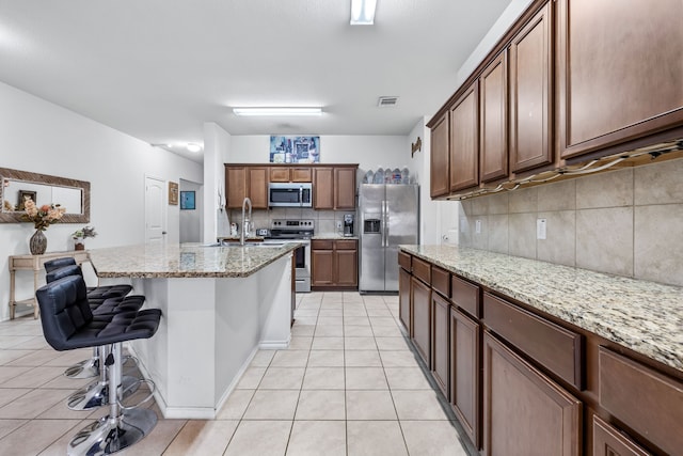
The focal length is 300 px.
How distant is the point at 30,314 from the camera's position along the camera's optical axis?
3686 millimetres

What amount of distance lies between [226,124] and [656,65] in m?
5.03

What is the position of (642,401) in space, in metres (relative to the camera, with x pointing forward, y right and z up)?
(0.60, 0.59, -0.34)

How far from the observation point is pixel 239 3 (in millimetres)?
2229

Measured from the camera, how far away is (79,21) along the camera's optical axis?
2414 mm

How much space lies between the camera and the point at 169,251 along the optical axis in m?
2.42

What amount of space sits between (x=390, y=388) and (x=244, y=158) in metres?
4.64

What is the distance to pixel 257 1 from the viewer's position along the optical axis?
7.24 feet

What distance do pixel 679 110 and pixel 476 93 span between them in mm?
1386

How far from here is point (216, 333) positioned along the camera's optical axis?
67.9 inches

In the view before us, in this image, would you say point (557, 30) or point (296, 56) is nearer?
point (557, 30)

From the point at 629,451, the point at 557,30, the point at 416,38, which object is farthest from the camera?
the point at 416,38

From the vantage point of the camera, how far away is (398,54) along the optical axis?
2873 mm

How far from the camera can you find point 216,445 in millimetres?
1523

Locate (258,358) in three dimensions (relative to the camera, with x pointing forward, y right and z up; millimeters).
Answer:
(2510, -684, -1077)

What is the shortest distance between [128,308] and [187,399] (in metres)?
0.64

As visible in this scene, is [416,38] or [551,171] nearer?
[551,171]

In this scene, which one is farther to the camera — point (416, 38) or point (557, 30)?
point (416, 38)

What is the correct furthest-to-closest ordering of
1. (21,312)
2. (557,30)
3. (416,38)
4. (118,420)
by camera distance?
(21,312)
(416,38)
(118,420)
(557,30)

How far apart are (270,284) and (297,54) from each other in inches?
85.7

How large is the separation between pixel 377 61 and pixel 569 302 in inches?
111

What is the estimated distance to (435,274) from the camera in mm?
1946

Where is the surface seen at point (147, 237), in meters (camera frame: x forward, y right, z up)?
(6.04, -3.86, -0.19)
